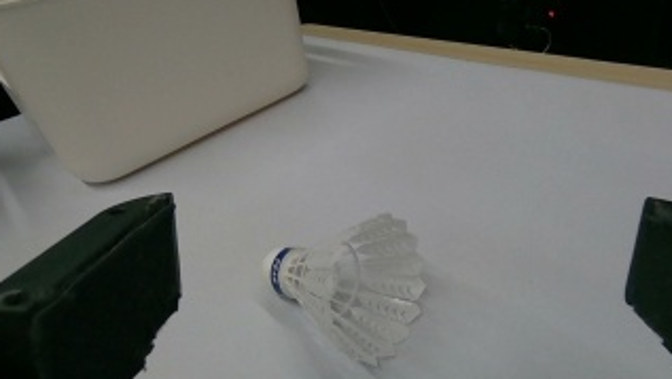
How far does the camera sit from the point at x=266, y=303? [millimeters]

245 mm

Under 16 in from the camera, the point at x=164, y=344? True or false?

true

